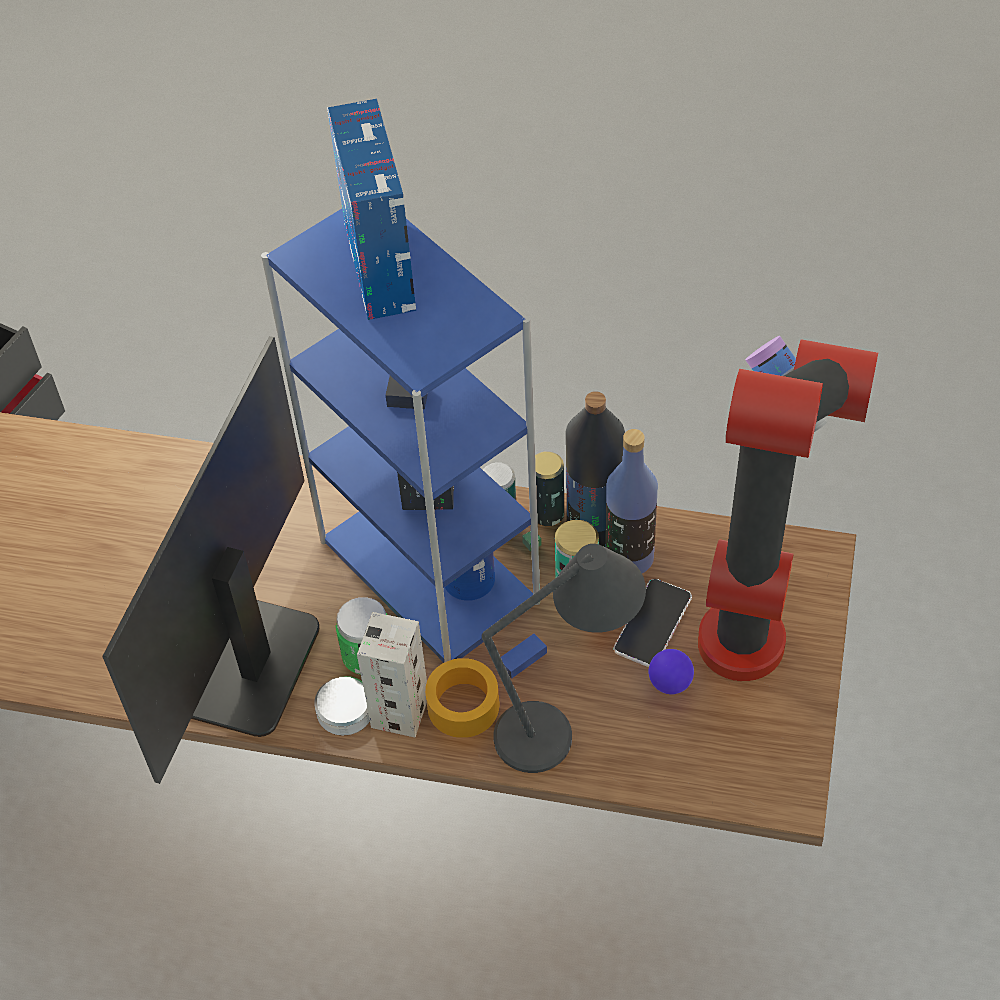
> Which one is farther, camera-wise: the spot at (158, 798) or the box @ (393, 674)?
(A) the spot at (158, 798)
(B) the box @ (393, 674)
A
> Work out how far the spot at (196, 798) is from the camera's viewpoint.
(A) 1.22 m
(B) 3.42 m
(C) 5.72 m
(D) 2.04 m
B
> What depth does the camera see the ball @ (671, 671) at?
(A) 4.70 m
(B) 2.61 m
B
